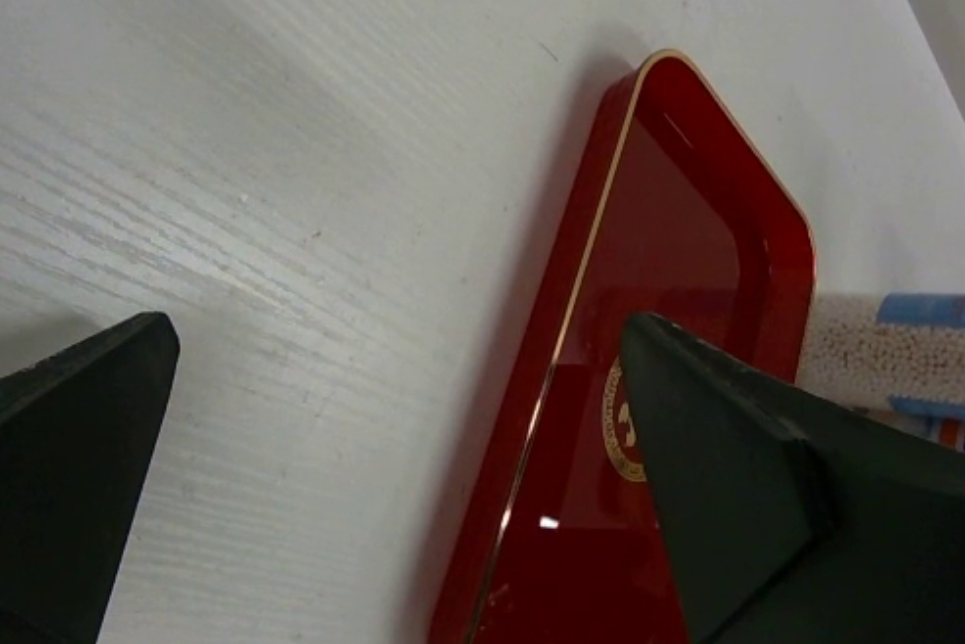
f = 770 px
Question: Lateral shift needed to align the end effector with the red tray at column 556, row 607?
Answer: right 5.2 centimeters

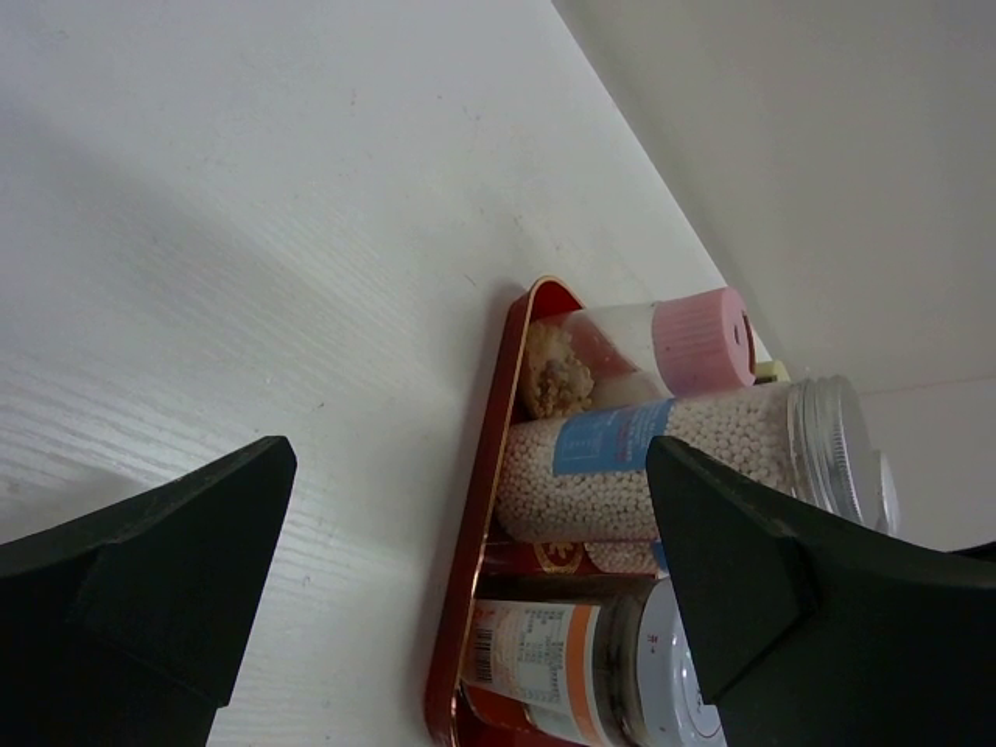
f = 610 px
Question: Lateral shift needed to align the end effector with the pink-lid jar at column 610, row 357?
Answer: right 6.6 centimeters

